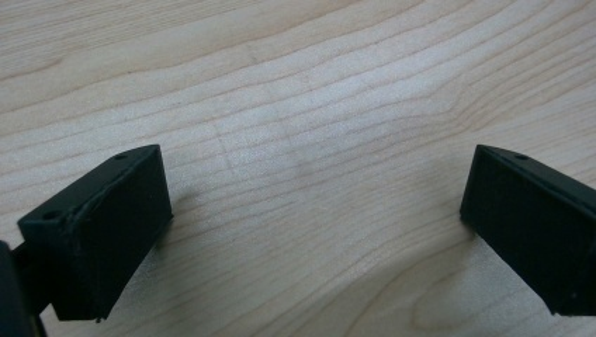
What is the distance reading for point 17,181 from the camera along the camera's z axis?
0.098 meters

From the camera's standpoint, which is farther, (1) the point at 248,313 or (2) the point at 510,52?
(2) the point at 510,52

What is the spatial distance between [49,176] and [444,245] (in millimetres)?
129

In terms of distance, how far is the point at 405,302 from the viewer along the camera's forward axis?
8.8 centimetres

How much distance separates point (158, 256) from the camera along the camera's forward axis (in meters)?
0.091

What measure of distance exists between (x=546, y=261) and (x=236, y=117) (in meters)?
0.094

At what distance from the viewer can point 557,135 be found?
109 millimetres

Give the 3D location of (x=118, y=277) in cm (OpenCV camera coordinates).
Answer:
(-3.8, 2.3, 6.4)

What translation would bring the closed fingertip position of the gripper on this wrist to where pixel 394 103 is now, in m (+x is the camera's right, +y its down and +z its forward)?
(0.031, -0.020, 0.005)

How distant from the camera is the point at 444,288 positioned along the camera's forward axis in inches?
3.54

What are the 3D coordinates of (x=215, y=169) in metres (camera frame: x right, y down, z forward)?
(-0.027, 0.000, 0.102)

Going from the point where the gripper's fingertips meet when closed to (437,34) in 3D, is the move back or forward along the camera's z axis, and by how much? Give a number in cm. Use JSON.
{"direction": "forward", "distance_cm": 1.8}

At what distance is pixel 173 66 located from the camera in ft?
0.381

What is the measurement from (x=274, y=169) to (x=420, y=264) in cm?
5.4

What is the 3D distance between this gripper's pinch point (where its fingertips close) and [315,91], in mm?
25

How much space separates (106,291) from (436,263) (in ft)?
0.284

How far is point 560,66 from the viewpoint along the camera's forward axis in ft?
0.397

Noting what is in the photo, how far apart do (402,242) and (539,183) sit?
1.62 inches

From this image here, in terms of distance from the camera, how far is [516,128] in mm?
110

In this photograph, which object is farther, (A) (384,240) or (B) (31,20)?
(B) (31,20)

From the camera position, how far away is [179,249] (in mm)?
92

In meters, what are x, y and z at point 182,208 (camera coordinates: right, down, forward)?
(-0.037, 0.013, 0.097)

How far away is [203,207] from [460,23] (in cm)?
12.7

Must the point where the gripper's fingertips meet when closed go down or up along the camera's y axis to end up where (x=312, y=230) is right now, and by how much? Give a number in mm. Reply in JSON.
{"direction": "down", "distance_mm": 24}

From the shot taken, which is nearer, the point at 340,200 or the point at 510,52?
the point at 340,200
